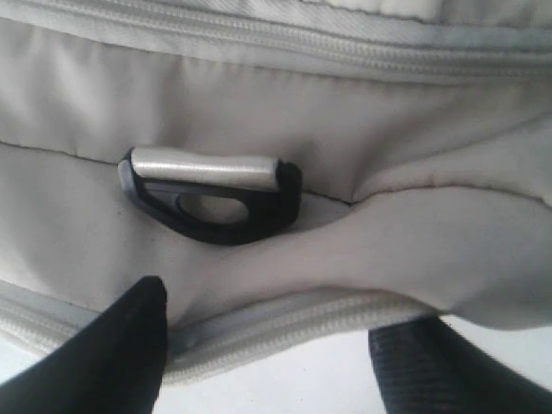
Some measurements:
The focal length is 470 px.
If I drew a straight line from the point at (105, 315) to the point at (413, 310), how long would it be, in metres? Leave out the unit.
0.063
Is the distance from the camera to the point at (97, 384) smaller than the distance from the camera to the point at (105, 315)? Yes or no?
yes
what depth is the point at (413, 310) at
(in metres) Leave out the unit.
0.099
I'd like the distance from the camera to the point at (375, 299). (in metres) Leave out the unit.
0.101
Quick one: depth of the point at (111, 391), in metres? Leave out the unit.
0.082
